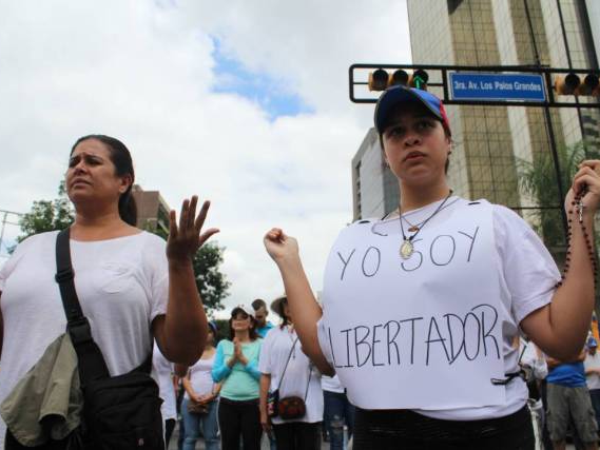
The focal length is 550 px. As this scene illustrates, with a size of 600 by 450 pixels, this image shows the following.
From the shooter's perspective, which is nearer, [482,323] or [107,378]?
[482,323]

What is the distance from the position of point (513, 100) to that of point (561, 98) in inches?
954

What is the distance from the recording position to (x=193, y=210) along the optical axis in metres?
1.77

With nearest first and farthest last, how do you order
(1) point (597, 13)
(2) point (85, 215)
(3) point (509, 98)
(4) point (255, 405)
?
(2) point (85, 215) < (4) point (255, 405) < (3) point (509, 98) < (1) point (597, 13)

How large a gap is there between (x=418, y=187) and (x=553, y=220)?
22973 mm

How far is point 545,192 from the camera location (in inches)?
854

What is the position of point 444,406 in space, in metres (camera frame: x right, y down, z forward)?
(0.37, 0.46, 1.41)

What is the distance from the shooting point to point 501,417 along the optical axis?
1.41 meters

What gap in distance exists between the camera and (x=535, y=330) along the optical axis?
148cm

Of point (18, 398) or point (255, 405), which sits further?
point (255, 405)

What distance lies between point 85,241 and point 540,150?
34.7 metres

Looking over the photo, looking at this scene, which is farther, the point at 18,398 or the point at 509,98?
the point at 509,98

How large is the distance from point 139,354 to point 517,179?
82.1 ft

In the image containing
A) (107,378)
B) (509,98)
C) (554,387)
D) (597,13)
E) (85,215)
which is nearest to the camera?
(107,378)

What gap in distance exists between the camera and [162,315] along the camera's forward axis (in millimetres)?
2006

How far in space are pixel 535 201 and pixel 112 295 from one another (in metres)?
25.2

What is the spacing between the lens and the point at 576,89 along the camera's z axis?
32.0ft

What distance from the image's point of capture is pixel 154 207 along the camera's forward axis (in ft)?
221

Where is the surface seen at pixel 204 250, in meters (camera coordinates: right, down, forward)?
(-6.24, 1.65, 35.99)

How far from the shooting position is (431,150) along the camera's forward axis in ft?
5.72

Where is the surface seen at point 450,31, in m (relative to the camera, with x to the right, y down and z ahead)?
(13.15, -16.91, 48.08)

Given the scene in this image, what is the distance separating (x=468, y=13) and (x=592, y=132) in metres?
24.8

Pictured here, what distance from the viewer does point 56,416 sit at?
1.63 meters
